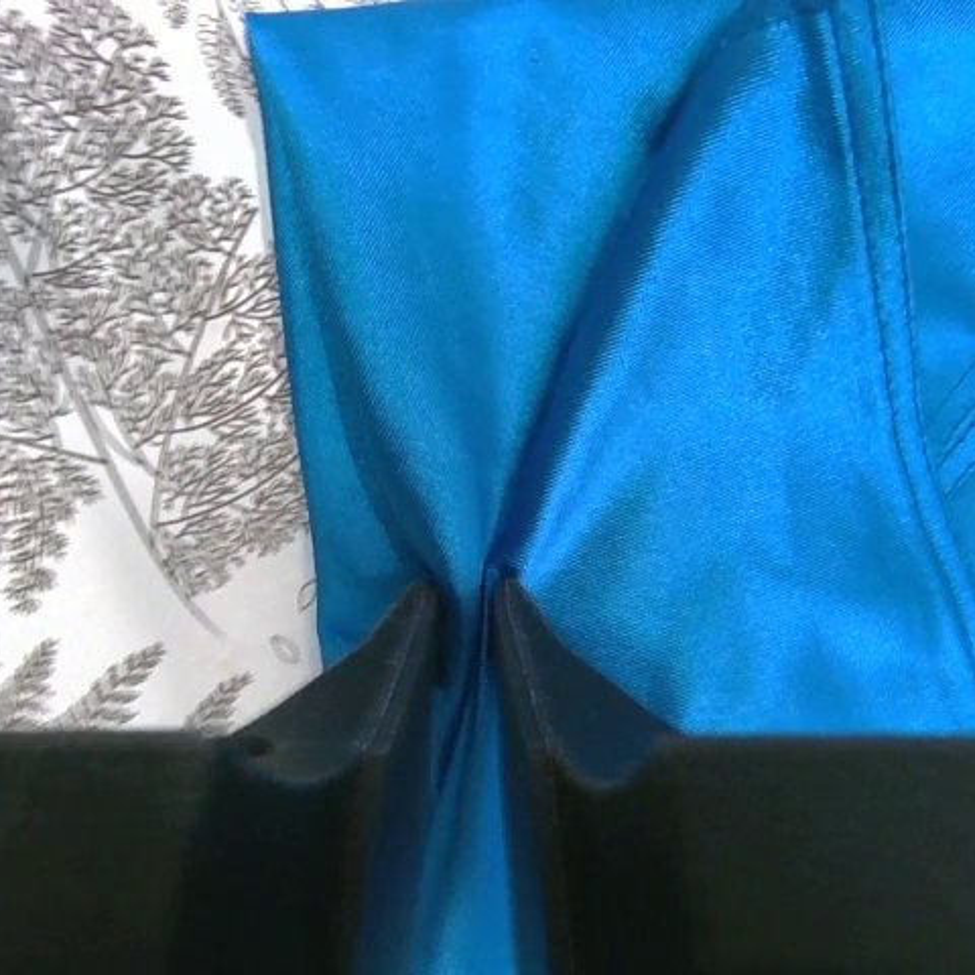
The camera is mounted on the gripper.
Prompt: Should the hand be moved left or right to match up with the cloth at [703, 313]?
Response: Right.

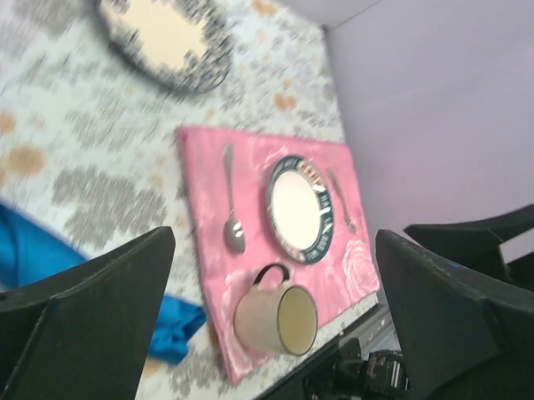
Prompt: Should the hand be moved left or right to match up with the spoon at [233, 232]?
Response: Left.

